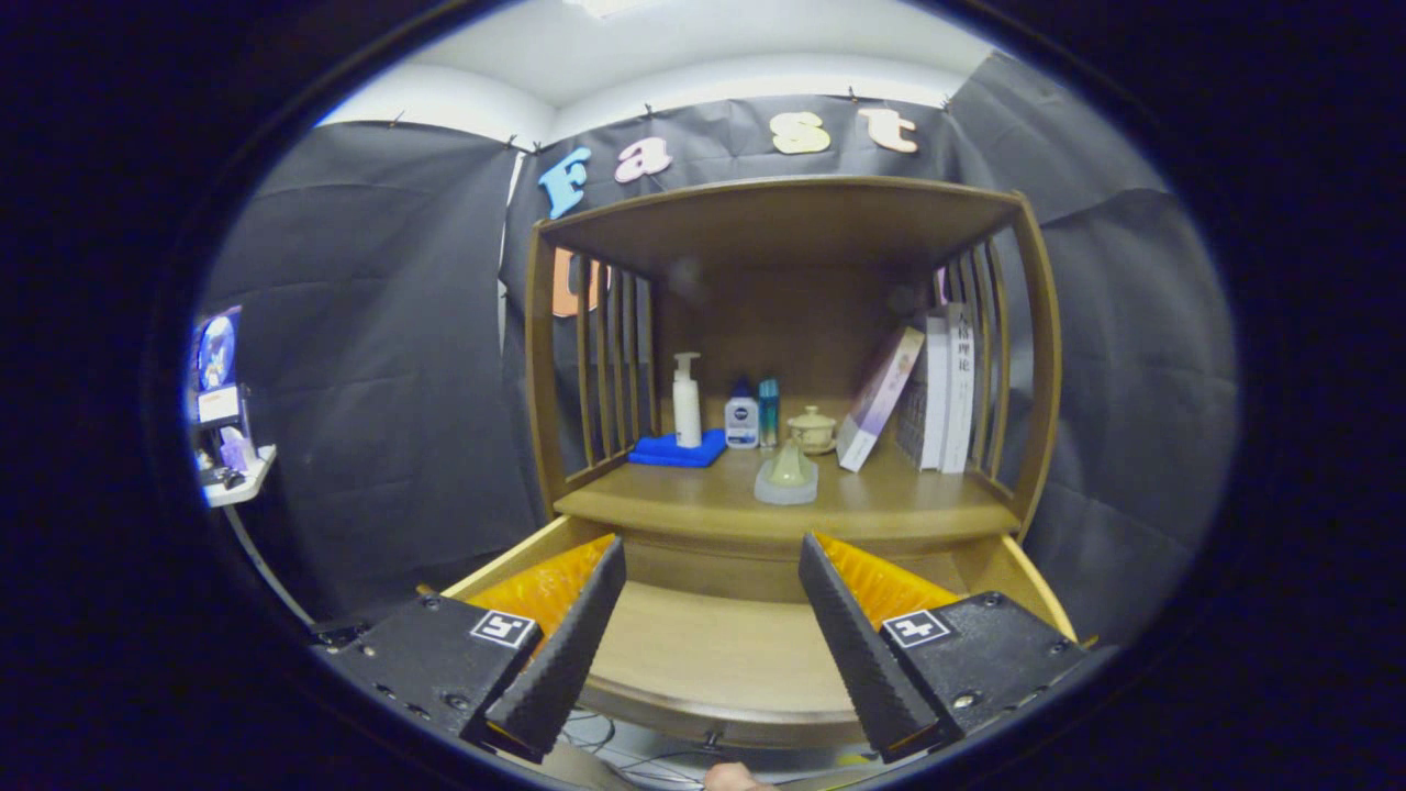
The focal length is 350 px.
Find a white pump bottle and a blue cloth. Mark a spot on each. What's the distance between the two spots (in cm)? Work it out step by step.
White pump bottle: pixel (685, 386), depth: about 59.9 cm
Blue cloth: pixel (656, 452), depth: about 55.9 cm
Offset in the image plane: about 13.1 cm
Depth offset = 59.9 - 55.9 = 4.0 cm
Distance = sqrt(offset in the image plane^2 + depth offset^2) = sqrt(13.1^2 + 4.0^2) = 13.7 cm
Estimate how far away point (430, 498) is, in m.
0.816
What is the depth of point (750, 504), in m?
0.398
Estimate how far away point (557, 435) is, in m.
0.407
